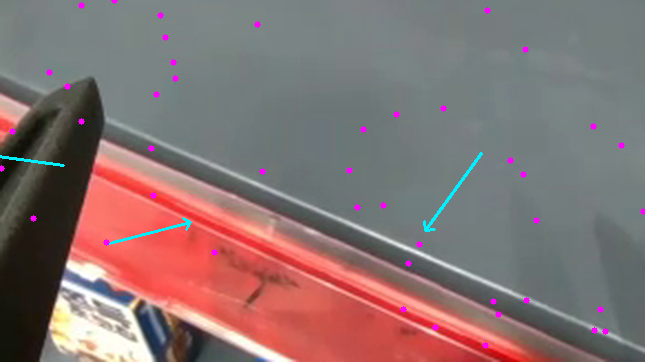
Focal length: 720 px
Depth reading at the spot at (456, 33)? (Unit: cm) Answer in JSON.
{"answer_cm": 24.7}
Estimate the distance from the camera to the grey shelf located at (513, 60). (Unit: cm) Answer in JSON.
{"answer_cm": 23.9}
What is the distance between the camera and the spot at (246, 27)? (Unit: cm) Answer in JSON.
{"answer_cm": 24.8}
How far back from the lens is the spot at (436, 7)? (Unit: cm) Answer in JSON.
{"answer_cm": 25.4}
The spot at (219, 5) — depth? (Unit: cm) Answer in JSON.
{"answer_cm": 25.5}
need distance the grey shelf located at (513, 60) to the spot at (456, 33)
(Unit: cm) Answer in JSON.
{"answer_cm": 2.2}
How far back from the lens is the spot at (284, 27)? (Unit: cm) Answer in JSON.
{"answer_cm": 24.8}
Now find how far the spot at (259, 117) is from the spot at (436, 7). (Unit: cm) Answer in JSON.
{"answer_cm": 7.9}
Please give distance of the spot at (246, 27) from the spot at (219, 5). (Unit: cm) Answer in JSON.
{"answer_cm": 1.6}
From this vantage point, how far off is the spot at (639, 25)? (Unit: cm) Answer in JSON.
{"answer_cm": 24.9}
